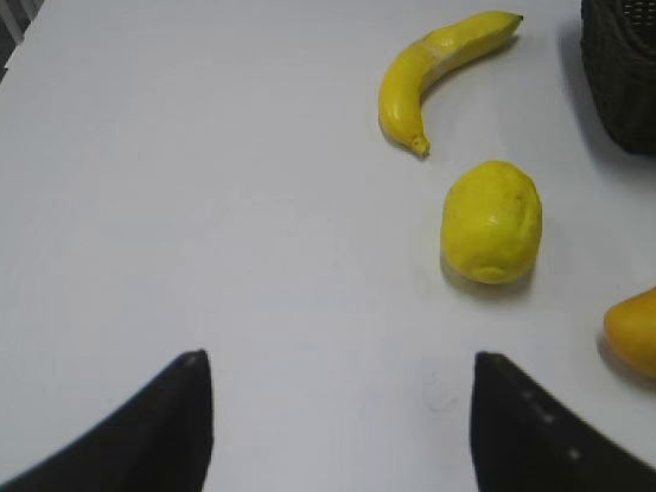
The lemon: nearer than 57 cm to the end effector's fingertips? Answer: Yes.
